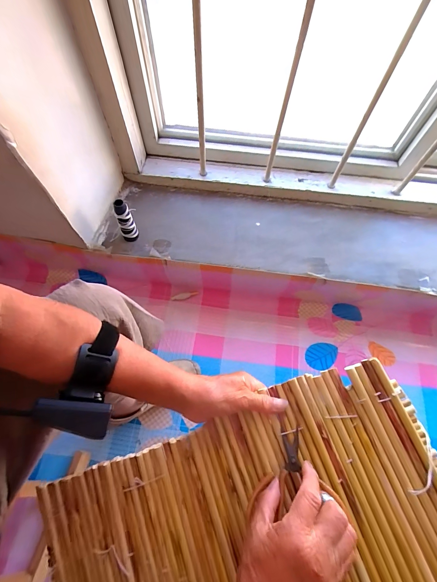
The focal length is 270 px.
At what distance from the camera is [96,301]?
0.320 m

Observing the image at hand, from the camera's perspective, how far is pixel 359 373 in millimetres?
312

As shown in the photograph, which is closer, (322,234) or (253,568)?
(253,568)

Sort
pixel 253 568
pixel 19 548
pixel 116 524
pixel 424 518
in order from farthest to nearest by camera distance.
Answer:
pixel 19 548 → pixel 116 524 → pixel 424 518 → pixel 253 568

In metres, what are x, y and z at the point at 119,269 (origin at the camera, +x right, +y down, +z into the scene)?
(-0.257, -0.056, 0.705)

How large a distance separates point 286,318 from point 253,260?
209mm

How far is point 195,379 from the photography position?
0.307 metres

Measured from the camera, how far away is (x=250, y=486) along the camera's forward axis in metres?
0.308

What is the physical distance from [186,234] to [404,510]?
2.020 ft

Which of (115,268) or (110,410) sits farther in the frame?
(115,268)

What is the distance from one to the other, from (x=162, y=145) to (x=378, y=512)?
0.816 metres

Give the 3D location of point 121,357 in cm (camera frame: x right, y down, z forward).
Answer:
(-10.0, 6.8, 28.0)

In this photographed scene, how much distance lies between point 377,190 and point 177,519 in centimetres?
76.5

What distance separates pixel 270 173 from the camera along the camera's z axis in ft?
2.207

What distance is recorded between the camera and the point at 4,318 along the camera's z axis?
0.780ft

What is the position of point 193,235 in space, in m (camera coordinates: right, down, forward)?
(-0.064, -0.141, 0.691)

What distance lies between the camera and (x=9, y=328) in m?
0.238

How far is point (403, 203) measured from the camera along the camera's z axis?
669 millimetres

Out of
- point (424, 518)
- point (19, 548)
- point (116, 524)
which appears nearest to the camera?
point (424, 518)

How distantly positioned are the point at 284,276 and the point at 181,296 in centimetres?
29.2

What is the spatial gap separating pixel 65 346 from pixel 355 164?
712 mm

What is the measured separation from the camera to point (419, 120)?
0.574m

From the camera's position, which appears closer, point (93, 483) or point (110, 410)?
point (110, 410)
